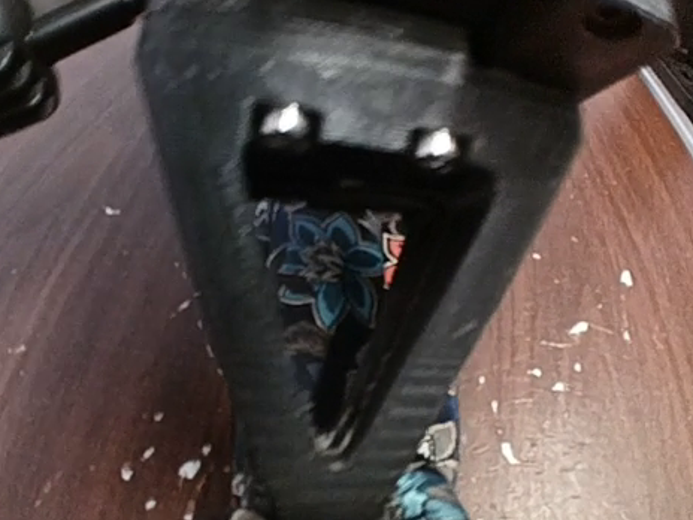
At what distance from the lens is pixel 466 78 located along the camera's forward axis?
6.4cm

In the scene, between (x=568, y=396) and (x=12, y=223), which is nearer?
(x=568, y=396)

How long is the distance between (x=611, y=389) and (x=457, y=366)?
0.077 meters

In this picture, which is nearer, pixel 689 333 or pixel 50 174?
pixel 689 333

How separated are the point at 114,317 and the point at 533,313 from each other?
4.82 inches

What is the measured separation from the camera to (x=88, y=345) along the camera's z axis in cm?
12.7

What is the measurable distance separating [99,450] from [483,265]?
0.322 ft

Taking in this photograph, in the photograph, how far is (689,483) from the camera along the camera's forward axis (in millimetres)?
103

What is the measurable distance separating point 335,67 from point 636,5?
38 mm

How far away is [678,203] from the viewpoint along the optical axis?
18.3 centimetres

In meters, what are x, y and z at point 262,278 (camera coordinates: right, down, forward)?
(-0.011, 0.002, 0.064)

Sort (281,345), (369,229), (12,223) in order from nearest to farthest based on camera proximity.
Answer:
(281,345) < (369,229) < (12,223)

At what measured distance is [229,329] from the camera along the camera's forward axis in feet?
0.214

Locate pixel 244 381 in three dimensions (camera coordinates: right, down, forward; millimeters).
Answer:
(-14, 17, 67)

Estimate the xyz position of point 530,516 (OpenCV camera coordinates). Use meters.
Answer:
(0.043, 0.058, 0.099)

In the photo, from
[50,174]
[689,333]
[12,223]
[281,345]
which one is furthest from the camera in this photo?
[50,174]

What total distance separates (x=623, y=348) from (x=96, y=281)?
161mm

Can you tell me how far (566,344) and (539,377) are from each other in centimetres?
1.5

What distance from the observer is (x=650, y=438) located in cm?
11.2

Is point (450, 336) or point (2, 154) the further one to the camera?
point (2, 154)

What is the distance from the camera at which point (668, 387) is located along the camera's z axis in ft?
0.403

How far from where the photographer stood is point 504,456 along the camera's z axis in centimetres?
11.0

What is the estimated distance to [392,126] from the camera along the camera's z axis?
64mm
